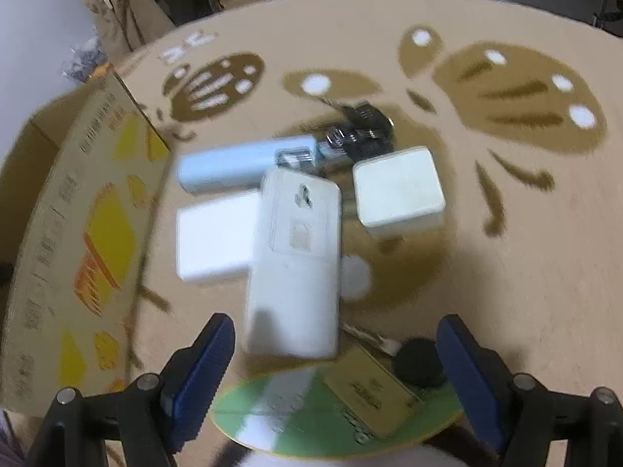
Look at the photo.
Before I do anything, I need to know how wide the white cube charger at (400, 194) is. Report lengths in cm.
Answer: 5.2 cm
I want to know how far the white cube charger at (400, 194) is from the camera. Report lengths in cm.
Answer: The camera is 18.0 cm from the white cube charger at (400, 194).
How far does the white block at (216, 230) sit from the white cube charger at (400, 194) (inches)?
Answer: Approximately 4.6 in.
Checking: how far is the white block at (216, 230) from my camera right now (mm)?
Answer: It's 190 mm away.
